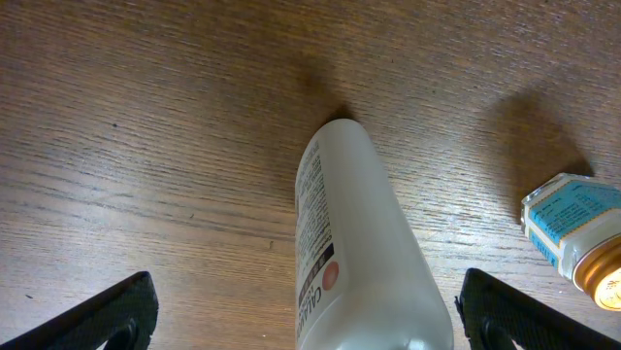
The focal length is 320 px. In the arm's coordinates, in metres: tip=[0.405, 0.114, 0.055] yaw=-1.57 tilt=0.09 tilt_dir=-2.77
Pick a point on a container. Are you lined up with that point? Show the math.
Container: at (370, 304)
Spot straight below the gripper: (304, 174)
Error right in the image ≈ 0.014 m
Error up in the image ≈ 0.016 m, after correcting for the viewing angle (in raw pixels, the point is below the landing spot)
Image right, in the arm's axes = (cos(yaw), sin(yaw)) = (cos(-1.57), sin(-1.57)) = (0.001, -1.000)
Image up, in the arm's axes = (-sin(yaw), cos(yaw)) = (1.000, 0.001)
Move = error right · image right + error up · image up = 0.014 · (0.001, -1.000) + 0.016 · (1.000, 0.001) = (0.016, -0.014) m
New position = tip + move = (0.405, 0.114) + (0.016, -0.014) = (0.421, 0.100) m
Length of the move = √(0.016² + (-0.014)²) = 0.021 m
Lined up (within 0.02 m)? 0.021 ≥ 0.02, so no
